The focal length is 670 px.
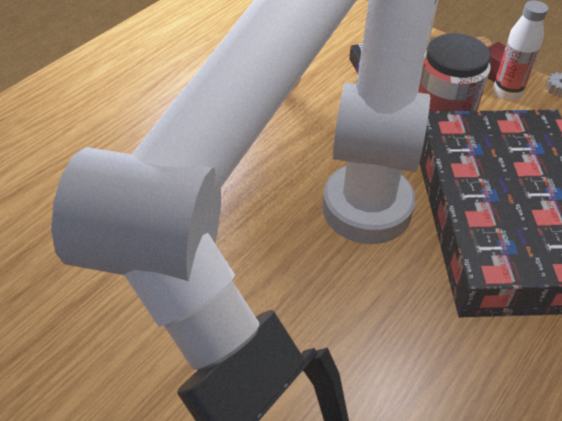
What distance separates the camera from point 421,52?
0.668 meters

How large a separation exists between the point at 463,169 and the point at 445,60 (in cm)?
14.9

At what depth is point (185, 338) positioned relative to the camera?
451 millimetres

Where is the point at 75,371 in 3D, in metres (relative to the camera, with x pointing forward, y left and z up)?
(0.683, 0.210, -0.166)

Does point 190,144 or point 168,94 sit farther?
point 168,94

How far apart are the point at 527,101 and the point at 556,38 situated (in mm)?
1907

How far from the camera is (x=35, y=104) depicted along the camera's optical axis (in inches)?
37.80

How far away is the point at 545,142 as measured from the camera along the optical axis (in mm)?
838

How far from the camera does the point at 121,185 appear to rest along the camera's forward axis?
43.0cm

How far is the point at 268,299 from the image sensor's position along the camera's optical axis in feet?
2.441

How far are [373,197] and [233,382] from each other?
366 millimetres

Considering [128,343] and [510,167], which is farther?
[510,167]

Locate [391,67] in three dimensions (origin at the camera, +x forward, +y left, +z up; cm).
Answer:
(66.4, -11.1, 14.3)

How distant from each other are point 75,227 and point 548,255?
513 mm

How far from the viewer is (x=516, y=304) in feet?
2.348

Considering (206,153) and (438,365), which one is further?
(438,365)

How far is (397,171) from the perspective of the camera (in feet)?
2.444
